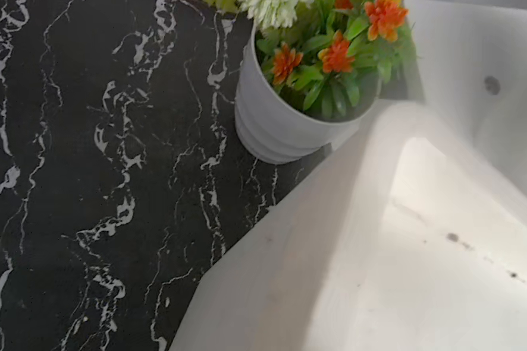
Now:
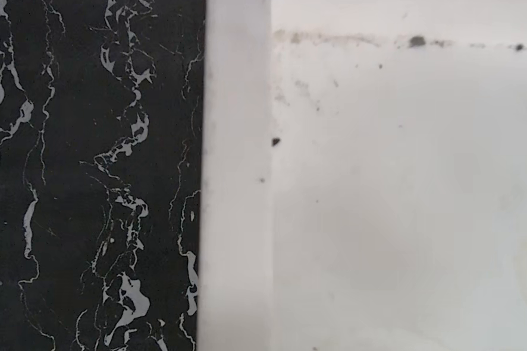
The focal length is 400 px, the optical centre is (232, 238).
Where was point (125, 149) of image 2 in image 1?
[109, 229]
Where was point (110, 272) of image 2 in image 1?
out of view
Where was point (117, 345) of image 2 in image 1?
out of view
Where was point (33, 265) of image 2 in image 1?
out of view
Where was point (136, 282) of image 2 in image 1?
out of view
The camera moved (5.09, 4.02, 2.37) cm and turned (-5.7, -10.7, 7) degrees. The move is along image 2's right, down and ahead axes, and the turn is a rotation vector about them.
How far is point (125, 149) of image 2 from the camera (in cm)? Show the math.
Same point in image 1: (109, 229)
Lens distortion: small, but non-square pixels can throw off triangulation
Estimated depth ≈ 36.8 cm
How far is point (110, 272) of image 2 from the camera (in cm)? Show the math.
Same point in image 1: out of view, so can't triangulate
Estimated depth ≈ 34.6 cm
